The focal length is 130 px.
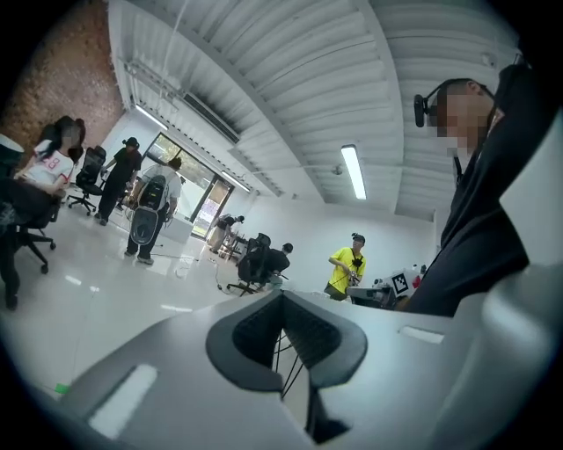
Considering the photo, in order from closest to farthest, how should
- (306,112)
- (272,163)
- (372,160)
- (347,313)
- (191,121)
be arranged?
(347,313)
(306,112)
(372,160)
(191,121)
(272,163)

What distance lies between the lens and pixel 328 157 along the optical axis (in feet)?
7.301

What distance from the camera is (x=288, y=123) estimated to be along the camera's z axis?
6.150ft

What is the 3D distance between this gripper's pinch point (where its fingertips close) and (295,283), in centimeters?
315.2

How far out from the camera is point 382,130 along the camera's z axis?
4.083ft

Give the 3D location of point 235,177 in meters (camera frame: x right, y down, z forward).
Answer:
(-1.700, -1.800, 4.779)

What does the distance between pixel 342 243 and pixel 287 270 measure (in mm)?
1484

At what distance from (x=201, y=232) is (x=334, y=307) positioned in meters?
5.541

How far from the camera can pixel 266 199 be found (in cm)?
510.4

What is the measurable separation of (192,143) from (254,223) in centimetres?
355.8

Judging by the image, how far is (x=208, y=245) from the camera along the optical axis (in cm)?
434.4

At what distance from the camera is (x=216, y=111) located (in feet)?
6.763

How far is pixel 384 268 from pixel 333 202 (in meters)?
1.996

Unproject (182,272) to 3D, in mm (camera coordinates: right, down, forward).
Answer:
(-1599, 797, 1824)

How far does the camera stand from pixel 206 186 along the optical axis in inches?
177.93

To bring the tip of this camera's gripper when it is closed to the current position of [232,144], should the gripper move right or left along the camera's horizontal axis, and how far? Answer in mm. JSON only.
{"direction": "left", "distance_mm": 991}

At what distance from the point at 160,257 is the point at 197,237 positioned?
3005 mm

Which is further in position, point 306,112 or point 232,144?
point 232,144

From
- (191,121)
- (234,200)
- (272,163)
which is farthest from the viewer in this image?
(234,200)

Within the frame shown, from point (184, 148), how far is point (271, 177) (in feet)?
10.725

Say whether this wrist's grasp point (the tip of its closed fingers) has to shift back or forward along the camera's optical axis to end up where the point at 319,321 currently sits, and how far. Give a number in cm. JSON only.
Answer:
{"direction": "back", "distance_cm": 4.2}

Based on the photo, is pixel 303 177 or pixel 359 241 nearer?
pixel 359 241

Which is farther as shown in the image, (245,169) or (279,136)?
(245,169)

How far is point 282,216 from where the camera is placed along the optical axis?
13.648ft

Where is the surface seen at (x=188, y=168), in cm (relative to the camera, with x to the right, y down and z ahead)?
(-319.3, -195.8, 391.4)

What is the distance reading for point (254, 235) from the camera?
4.494 m

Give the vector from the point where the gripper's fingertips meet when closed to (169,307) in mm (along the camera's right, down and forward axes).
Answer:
(-1155, 817, 889)
